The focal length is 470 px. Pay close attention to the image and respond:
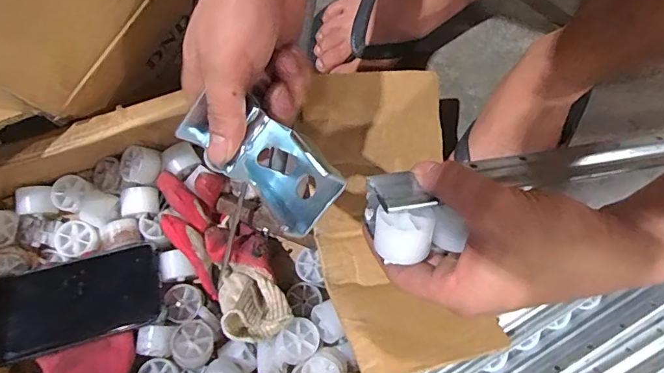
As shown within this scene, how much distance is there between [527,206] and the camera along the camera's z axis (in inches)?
9.30

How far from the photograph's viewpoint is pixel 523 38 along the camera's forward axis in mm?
526

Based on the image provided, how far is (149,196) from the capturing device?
1.508ft

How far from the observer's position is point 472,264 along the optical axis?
0.252 metres

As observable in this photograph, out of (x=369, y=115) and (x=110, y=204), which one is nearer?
(x=369, y=115)

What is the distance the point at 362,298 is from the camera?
0.379m

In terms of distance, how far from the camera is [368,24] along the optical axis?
475 mm

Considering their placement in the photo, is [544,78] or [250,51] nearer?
[250,51]

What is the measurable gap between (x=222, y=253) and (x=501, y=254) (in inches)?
10.91

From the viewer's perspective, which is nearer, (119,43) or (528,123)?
(119,43)

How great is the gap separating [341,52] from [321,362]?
11.97 inches

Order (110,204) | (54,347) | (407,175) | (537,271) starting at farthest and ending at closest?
(110,204)
(54,347)
(407,175)
(537,271)

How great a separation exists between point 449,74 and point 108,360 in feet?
1.452

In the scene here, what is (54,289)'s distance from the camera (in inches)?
16.62

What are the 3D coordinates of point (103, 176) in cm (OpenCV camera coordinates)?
(-22.5, -1.0, 46.1)

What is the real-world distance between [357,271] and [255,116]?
0.566ft

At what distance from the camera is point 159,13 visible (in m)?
0.385

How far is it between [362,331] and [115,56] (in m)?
0.293

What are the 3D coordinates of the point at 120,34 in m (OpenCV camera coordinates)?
(-0.168, -0.121, 0.370)

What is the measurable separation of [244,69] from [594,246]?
20.1 cm

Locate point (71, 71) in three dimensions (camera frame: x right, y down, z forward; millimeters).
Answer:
(-199, -88, 356)

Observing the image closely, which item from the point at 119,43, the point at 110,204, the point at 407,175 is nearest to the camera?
the point at 407,175

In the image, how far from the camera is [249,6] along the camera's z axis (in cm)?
24.6
